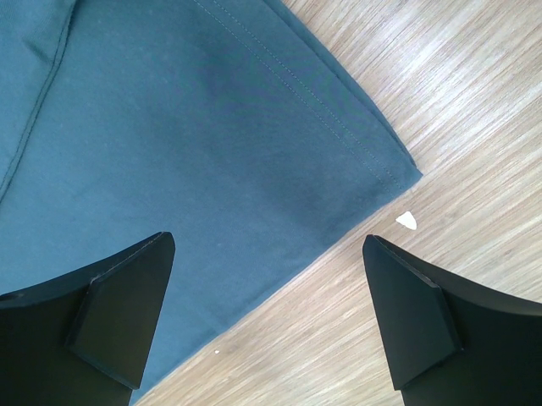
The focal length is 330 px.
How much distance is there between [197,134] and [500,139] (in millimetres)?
167

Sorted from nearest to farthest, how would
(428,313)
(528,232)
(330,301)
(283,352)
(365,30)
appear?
(428,313), (365,30), (528,232), (330,301), (283,352)

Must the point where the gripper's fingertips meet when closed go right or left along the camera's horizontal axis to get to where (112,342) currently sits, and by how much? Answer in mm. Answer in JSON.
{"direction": "left", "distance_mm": 43}

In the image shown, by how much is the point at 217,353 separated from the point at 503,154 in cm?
25.2

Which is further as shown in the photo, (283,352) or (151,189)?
(283,352)

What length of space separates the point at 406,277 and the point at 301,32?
12.9 cm

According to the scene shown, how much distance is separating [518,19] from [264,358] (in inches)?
10.78

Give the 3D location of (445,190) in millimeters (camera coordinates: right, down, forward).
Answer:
(100, -7, 190)

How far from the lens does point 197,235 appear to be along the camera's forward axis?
229 millimetres

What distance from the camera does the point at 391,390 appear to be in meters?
0.270

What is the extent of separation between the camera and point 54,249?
0.834 ft

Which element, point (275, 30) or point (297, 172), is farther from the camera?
point (297, 172)

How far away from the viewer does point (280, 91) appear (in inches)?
7.07

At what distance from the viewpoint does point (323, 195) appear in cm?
20.2

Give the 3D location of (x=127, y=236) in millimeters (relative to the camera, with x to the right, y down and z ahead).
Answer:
(-105, 24, 239)

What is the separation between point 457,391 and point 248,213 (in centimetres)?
15.5

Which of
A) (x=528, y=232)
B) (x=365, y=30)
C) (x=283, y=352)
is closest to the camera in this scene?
(x=365, y=30)

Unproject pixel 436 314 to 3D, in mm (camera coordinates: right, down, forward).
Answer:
(42, 29, 84)

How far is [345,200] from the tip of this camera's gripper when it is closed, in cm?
7.3

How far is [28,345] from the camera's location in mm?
63

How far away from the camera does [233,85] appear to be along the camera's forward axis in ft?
0.596

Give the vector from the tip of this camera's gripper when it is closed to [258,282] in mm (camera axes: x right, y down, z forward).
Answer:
(-7, 39, 89)

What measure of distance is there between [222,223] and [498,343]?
178 mm

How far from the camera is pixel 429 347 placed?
0.289 feet

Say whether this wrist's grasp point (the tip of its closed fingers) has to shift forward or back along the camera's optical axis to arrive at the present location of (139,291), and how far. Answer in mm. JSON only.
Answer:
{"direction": "back", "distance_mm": 37}

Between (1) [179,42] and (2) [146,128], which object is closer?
(1) [179,42]

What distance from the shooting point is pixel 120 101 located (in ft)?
0.639
